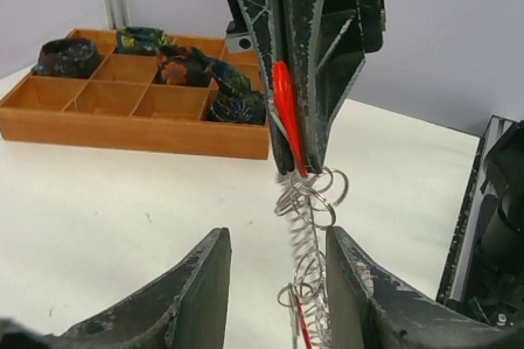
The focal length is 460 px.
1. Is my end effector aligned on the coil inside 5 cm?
yes
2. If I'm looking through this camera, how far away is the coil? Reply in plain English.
The coil sits about 18.2 cm away.
